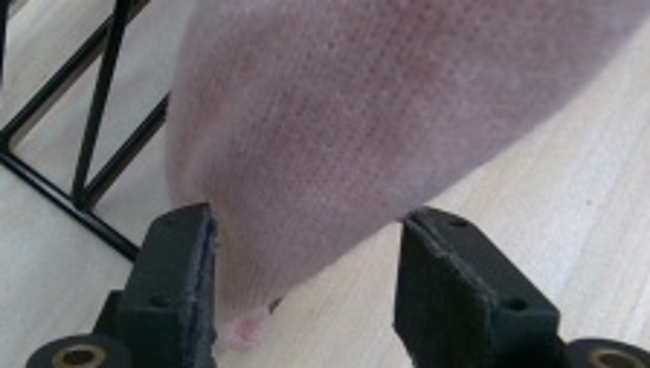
Quick one: depth of the spot at (248, 82) in m? Round it. 0.08 metres.
For this image, determine the depth of the spot at (445, 276). [m] Round it. 0.09 metres.
For this image, determine the depth of the spot at (610, 143). [m] Round it. 0.23 metres.
What's the distance to the spot at (338, 218) from the camera position in m? Round it. 0.09 metres.
What depth would a depth sensor at the camera report for the spot at (21, 366) in m? Round it. 0.17 metres.
Tell me how much more distant the spot at (277, 325) is than the spot at (329, 155). [m] Round it. 0.10 metres.
